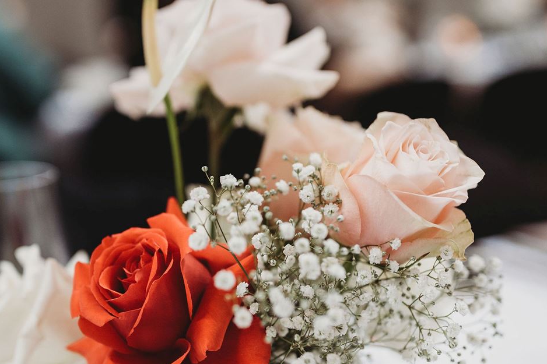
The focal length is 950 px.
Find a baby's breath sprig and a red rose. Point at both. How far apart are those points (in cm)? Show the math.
Baby's breath sprig: pixel (339, 290), depth ≈ 42.2 cm
Red rose: pixel (164, 324), depth ≈ 42.5 cm
Gap across the image ≈ 7.9 cm
Depth gap = 42.5 - 42.2 = 0.3 cm
Straight-line distance = √(gap across the image² + depth gap²) = √(7.9² + 0.3²) = 7.9 cm
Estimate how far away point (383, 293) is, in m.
0.421
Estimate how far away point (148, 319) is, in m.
0.420
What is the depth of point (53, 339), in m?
0.482
